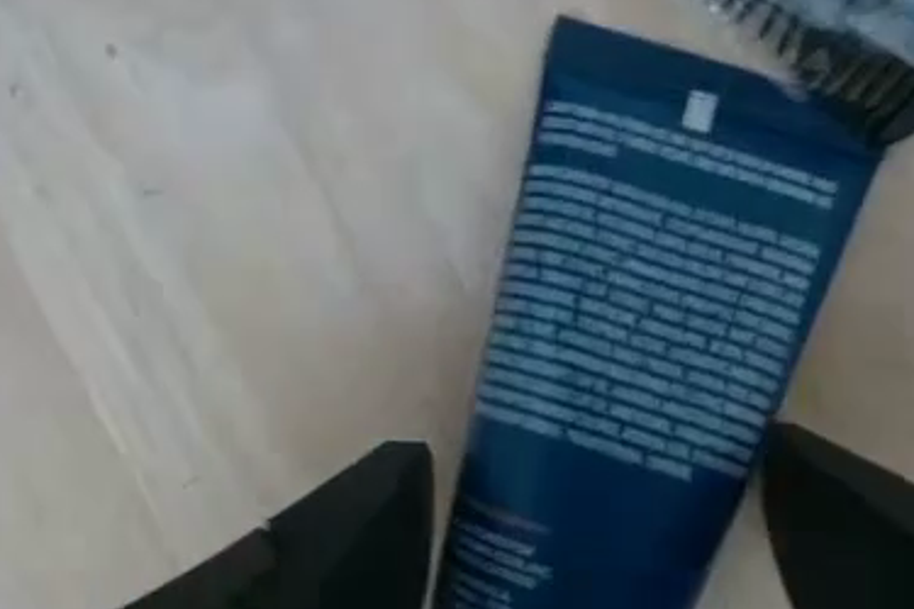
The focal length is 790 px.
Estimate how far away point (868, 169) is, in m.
0.09
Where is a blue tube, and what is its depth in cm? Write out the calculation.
Position in the image: (649, 356)
Endpoints: (481, 372), (760, 451)
Size in pixels = √((760 - 481)² + (451 - 372)²) = 290 px
True size ≈ 3.3 cm
Distance from the camera = focal length · true size / size in pixels = 790 · 3.3 / 290 = 9.0 cm
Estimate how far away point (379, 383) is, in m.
0.11
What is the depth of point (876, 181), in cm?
10.0
